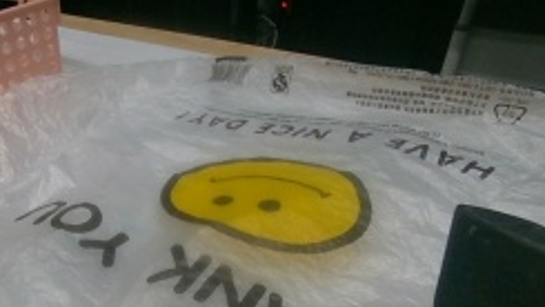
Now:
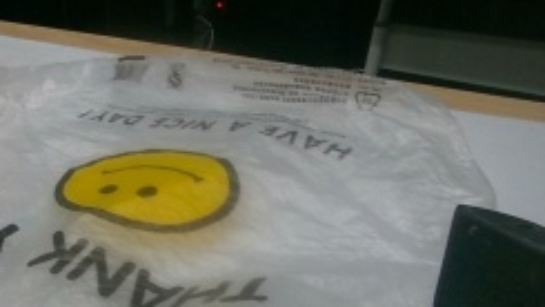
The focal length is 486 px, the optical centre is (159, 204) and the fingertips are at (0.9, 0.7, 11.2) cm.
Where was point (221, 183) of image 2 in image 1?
[350, 200]
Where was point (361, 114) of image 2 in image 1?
[503, 129]
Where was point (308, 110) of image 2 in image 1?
[436, 121]
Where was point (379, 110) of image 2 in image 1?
[523, 124]
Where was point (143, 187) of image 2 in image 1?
[264, 201]
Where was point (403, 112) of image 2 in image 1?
out of view
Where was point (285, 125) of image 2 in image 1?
[413, 138]
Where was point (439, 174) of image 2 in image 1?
out of view
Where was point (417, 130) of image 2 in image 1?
out of view
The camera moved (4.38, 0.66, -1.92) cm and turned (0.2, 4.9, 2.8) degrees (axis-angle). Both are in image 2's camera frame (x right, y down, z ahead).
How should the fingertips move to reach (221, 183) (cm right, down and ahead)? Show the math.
Match in image 1: (350, 200)
Lens distortion: small
Corrected for the turn = (350, 200) rotated by (-0.2, -4.9, -2.8) degrees = (303, 194)
Parallax in x = 303 - 221 = 82 px
Pixels from centre = 303 - 159 = 144 px
Depth = (focal length × move right - pixels from centre × move ahead) / parallax = (486 × 4.38 - 144 × (-1.92)) / 82 = (2128.68 - (-276.48)) / 82 = 2405.16 / 82 = 29.3 cm
Right of the camera = (x - centre x) × depth / focal length = (221 - 159) × 29.3 / 486 = 3.7 cm
Down from the camera = (y - centre y) × depth / focal length = (183 - 204) × 29.3 / 486 = -1.3 cm
Offset = (right, down, depth) - fingertips = (3.7, -1.3, 29.3) - (0.9, 0.7, 11.2) = (2.8, -2.0, 18.1) cm
Between the fingers? no
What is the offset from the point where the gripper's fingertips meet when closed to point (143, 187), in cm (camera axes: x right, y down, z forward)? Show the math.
Match in image 1: (264, 201)
Lens distortion: small
Corrected for the turn = (264, 201) rotated by (-0.2, -4.9, -2.8) degrees = (221, 199)
Parallax in x = 221 - 143 = 78 px
Pixels from centre = 221 - 159 = 62 px
Depth = (focal length × move right - pixels from centre × move ahead) / parallax = (486 × 4.38 - 62 × (-1.92)) / 78 = (2128.68 - (-119.04)) / 78 = 2247.72 / 78 = 28.8 cm
Right of the camera = (x - centre x) × depth / focal length = (143 - 159) × 28.8 / 486 = -0.9 cm
Down from the camera = (y - centre y) × depth / focal length = (187 - 204) × 28.8 / 486 = -1.0 cm
Offset = (right, down, depth) - fingertips = (-0.9, -1.0, 28.8) - (0.9, 0.7, 11.2) = (-1.8, -1.7, 17.6) cm
Between the fingers? no
